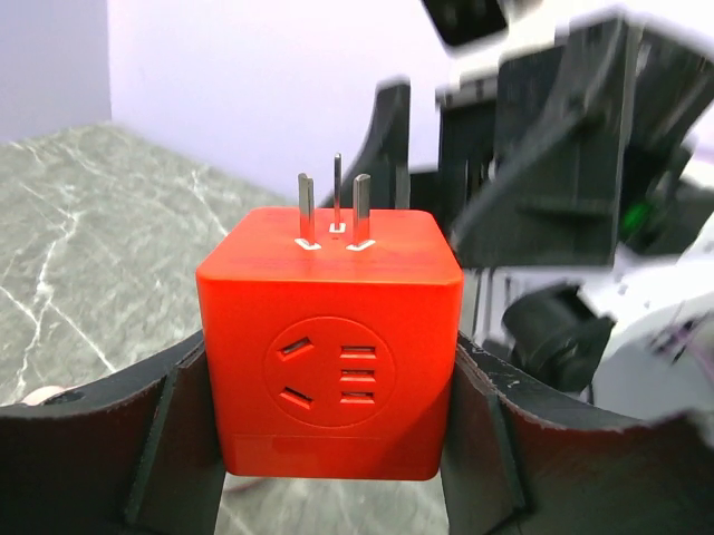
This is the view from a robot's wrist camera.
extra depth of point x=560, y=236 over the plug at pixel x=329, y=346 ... 0.077 metres
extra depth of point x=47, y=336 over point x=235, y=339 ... 0.288 metres
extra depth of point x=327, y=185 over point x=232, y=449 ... 0.673 metres
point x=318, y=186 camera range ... 0.719 metres
